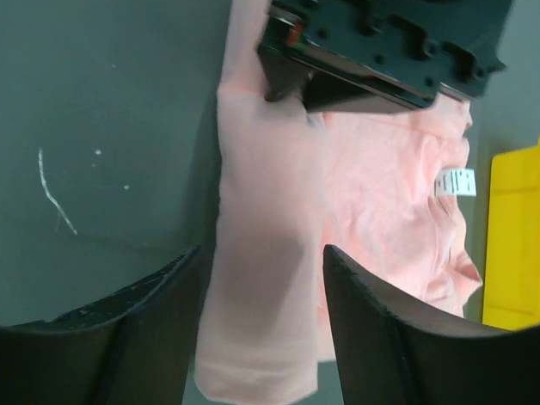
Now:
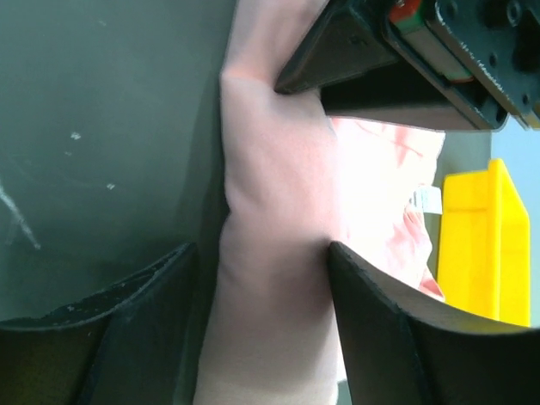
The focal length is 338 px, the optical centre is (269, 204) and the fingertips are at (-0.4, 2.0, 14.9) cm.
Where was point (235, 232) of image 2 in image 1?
[227, 226]
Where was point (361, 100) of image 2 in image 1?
[328, 96]
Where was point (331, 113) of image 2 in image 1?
[314, 110]
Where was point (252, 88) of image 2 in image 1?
[241, 98]
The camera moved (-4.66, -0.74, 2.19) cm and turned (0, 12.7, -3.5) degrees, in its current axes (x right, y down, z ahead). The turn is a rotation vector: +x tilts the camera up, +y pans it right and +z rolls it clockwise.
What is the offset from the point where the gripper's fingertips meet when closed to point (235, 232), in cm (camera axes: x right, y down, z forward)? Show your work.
Same point in image 1: (227, 226)
Lens distortion: small
Without the rotation = (227, 226) rotated by (0, -12.7, 3.5) degrees = (146, 222)
Shift in x = 146 - 235 = -89 px
Pixels from centre = 146 - 269 = -123 px
Depth = (focal length * move right - pixels from centre * move ahead) / shift = (338 * (-4.66) - (-123) * 2.19) / (-89) = (-1575.08 - (-269.37)) / (-89) = -1305.71 / (-89) = 14.7 cm
Right of the camera = (x - centre x) * depth / focal length = (235 - 269) * 14.7 / 338 = -1.5 cm
Down from the camera = (y - centre y) * depth / focal length = (232 - 204) * 14.7 / 338 = 1.2 cm
From the fingertips = (right, down, depth) - fingertips = (-1.5, 1.2, 14.7) - (-0.4, 2.0, 14.9) = (-1.1, -0.8, -0.2) cm
Between the fingers? yes
